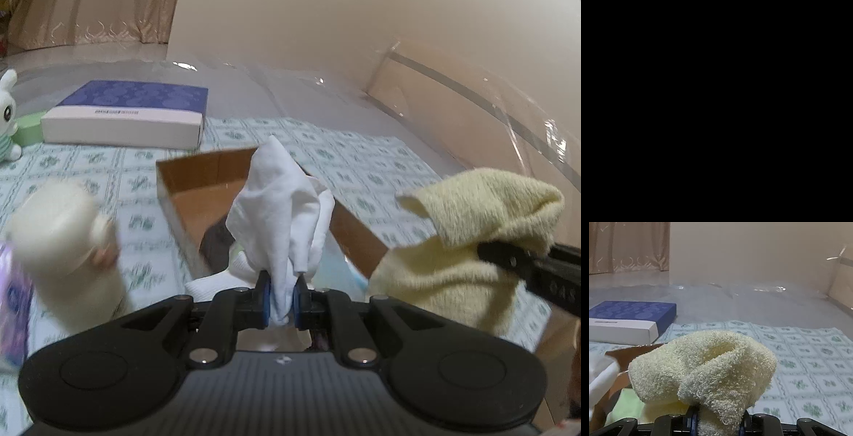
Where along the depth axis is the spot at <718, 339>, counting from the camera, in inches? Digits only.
4.2
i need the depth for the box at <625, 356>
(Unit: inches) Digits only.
17.9
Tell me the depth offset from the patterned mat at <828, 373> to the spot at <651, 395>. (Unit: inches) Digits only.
-15.7
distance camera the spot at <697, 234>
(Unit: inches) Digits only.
49.7
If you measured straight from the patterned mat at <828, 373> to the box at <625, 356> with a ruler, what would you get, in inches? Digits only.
21.3
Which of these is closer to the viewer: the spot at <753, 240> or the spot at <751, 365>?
spot at <751, 365>
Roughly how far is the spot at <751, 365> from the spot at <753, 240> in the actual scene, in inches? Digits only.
53.7
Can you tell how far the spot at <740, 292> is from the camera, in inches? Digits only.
47.4
